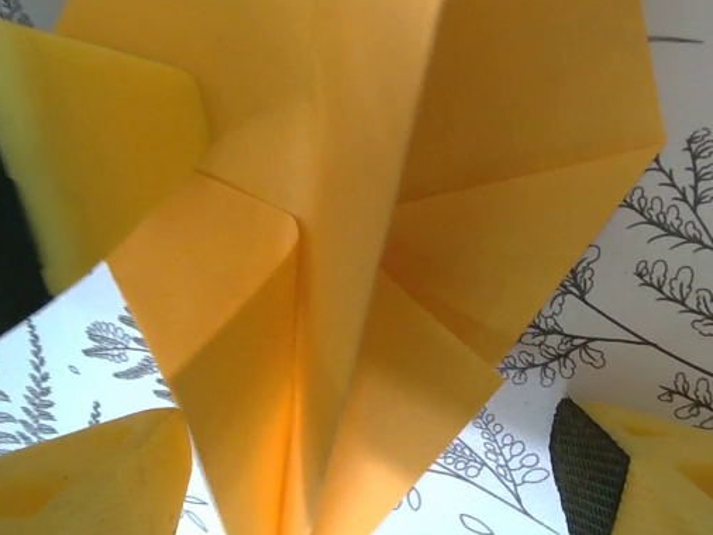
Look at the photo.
How far does the TCP still need to travel forward to reach the level of the creased orange paper seen at <321, 51>? A rough figure will do.
3 cm
How do I reposition the tool tip sideways and up or down so it's aimed at the creased orange paper seen at <321, 51>? A rough figure will do.
Left by 1 cm, then up by 6 cm
